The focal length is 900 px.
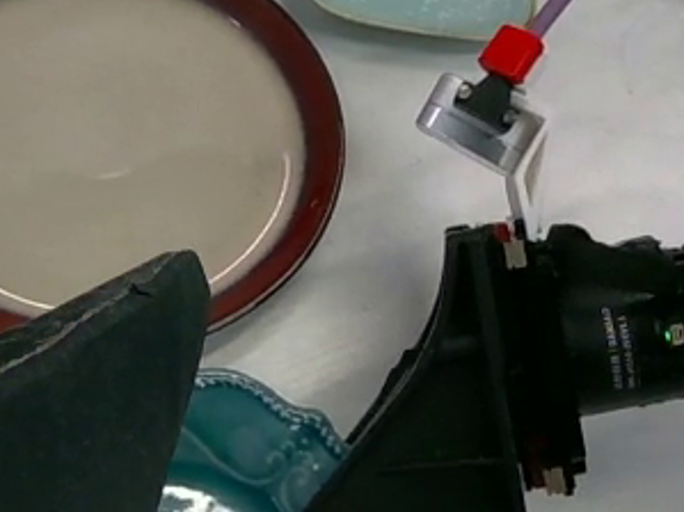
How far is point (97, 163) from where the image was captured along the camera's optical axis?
15.94 inches

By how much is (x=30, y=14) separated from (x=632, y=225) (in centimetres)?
30.9

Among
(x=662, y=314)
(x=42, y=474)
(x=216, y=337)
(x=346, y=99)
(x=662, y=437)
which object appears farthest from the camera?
(x=346, y=99)

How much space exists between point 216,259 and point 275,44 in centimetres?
11.0

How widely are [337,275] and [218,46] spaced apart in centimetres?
12.7

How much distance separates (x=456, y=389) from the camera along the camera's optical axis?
29.8cm

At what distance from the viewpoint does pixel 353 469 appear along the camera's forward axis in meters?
0.310

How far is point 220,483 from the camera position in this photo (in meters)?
0.364

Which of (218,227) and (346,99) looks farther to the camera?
(346,99)

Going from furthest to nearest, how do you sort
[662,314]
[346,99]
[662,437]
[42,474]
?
[346,99]
[662,437]
[662,314]
[42,474]

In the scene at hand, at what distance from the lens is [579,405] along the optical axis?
30.2 cm

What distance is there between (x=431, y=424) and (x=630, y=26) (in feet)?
1.035

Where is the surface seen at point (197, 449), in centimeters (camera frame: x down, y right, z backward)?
(7.3, -5.3, -36.2)

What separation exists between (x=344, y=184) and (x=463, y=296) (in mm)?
145

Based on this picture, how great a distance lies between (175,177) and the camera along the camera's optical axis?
1.346 feet

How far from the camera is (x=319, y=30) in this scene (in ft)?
1.497

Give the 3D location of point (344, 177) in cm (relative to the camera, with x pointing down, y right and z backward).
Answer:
(-3.8, 0.2, -42.9)

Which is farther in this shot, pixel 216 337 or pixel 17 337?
pixel 216 337

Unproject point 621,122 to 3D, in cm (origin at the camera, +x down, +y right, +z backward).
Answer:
(-7.4, 15.5, -48.0)

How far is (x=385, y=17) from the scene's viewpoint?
453 millimetres

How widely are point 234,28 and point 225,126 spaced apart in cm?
5.1

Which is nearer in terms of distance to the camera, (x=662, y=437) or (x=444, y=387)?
(x=444, y=387)

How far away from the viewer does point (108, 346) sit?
121 mm
